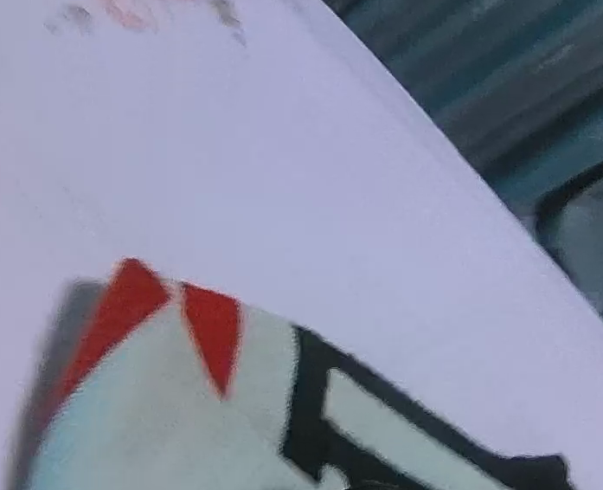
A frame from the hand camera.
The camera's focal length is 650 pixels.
What distance is the spot at pixel (469, 32) from the camera at? Reply in plain English.
Somewhere near 1.246 metres.
What distance is the spot at pixel (70, 469) from the camera at? Reply in plain English.
Somewhere near 0.109 metres.
What distance is the spot at pixel (145, 35) from the camera at? Reply in plain English.
Somewhere near 0.203 metres.
